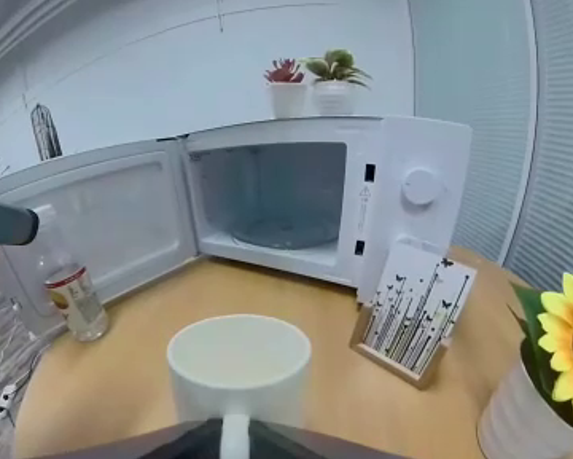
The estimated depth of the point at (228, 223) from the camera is 0.57 m.
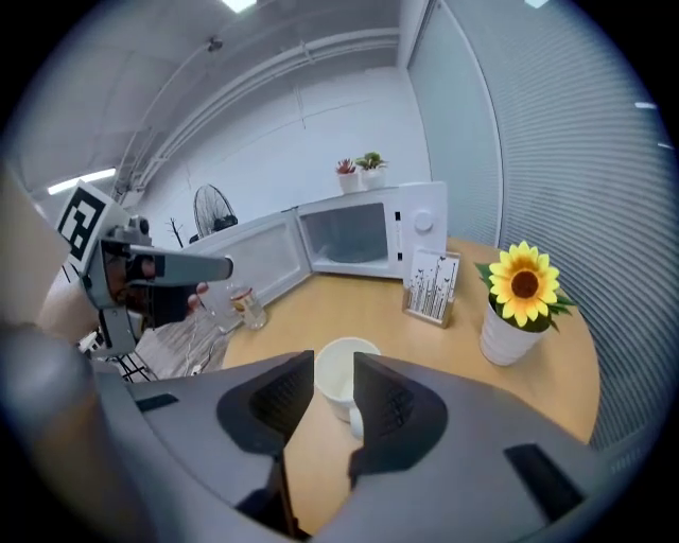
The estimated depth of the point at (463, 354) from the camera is 0.22 m.
